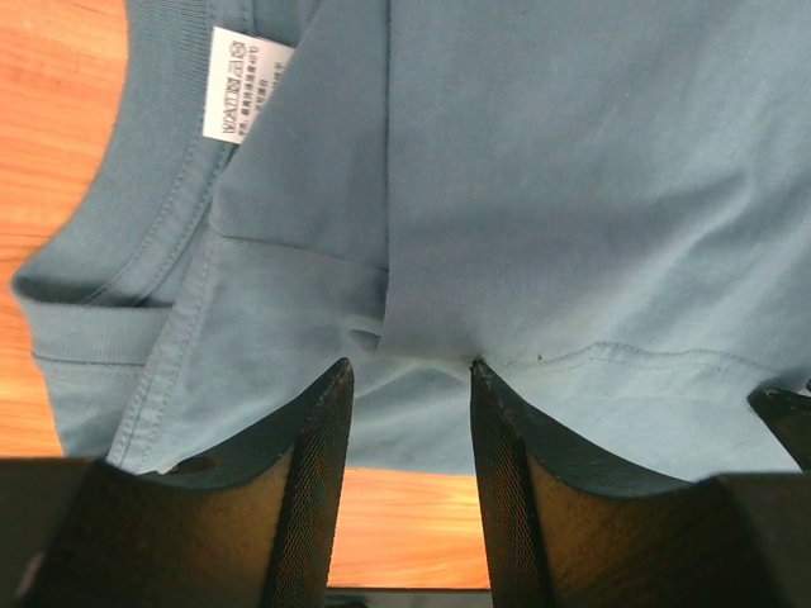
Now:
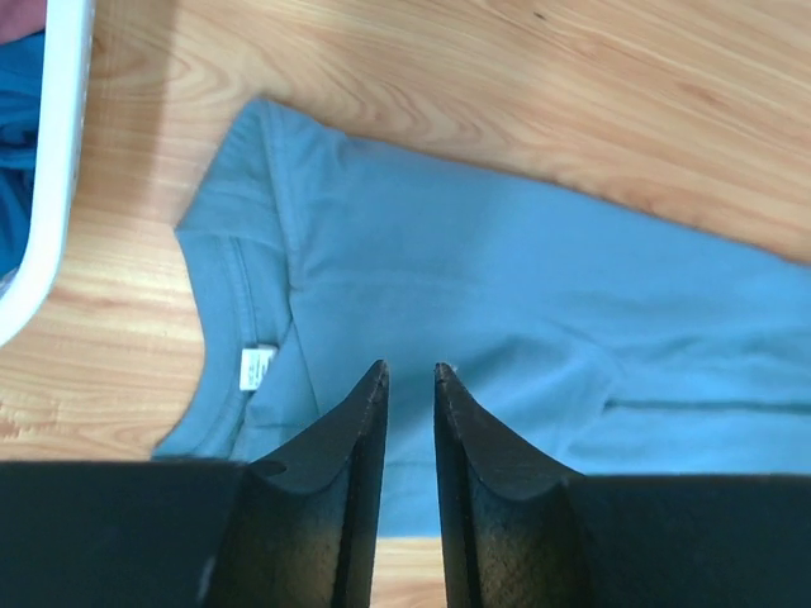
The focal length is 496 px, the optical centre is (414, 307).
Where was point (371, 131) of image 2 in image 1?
out of view
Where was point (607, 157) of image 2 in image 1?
out of view
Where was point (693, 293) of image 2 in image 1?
out of view
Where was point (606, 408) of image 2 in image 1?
out of view
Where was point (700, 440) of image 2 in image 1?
out of view
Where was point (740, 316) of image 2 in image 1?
out of view
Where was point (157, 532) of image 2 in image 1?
on the gripper
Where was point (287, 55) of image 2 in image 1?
out of view
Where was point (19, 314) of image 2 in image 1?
out of view
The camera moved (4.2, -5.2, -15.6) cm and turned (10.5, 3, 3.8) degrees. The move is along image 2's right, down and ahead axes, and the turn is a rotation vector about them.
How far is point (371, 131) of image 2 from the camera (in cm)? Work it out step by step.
In image 1: out of view, so can't triangulate
Estimated depth ≈ 26.0 cm
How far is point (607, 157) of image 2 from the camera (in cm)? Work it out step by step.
In image 1: out of view, so can't triangulate
Estimated depth ≈ 29.6 cm
